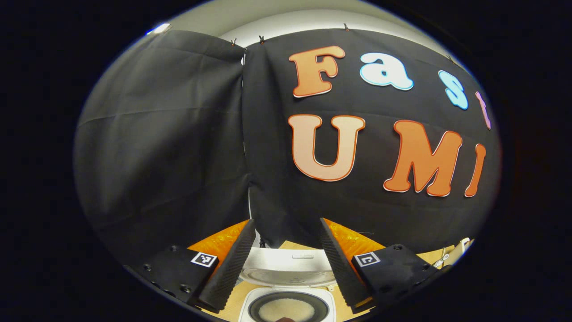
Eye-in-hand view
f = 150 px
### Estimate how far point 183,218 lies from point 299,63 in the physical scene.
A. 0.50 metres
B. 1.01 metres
B.

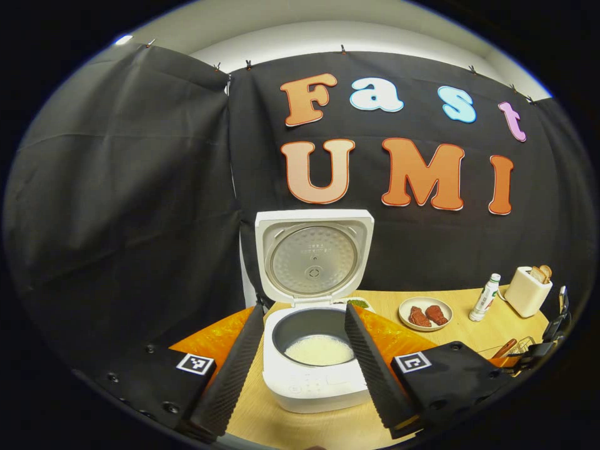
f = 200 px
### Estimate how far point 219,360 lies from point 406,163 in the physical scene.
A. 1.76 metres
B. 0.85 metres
B.

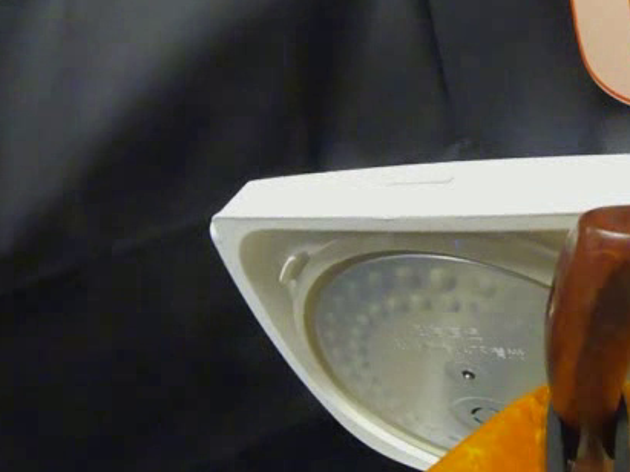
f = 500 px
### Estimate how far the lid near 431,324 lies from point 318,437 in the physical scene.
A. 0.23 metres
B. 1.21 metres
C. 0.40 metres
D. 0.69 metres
D.

